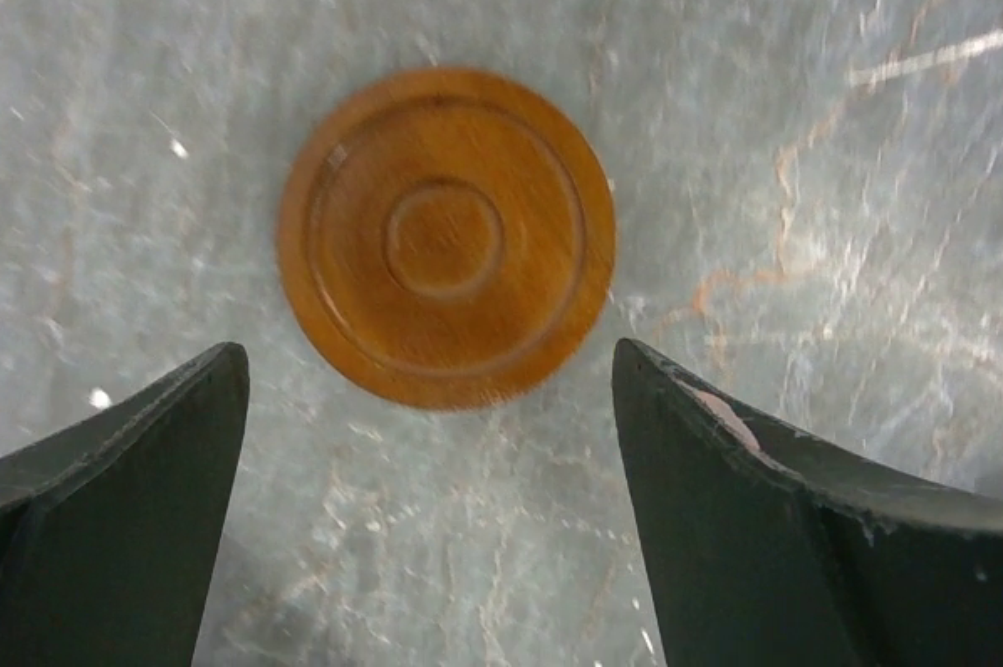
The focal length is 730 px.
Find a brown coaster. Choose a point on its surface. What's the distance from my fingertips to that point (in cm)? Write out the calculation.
Where the fingertips would meet: at (426, 358), depth ≈ 14.9 cm
Brown coaster: at (446, 232), depth ≈ 23.4 cm
Forward = object depth − fingertip depth = 23.4 − 14.9 = 8.5 cm
Right of the fingertips ≈ 0.6 cm
Down from the fingertips ≈ -3.0 cm
Straight-line distance = √(forward² + right² + down²) = √(8.5² + 0.6² + (-3.0)²) = 9.0 cm
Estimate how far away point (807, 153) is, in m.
0.219
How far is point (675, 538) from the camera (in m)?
0.110
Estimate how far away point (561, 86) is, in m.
0.230
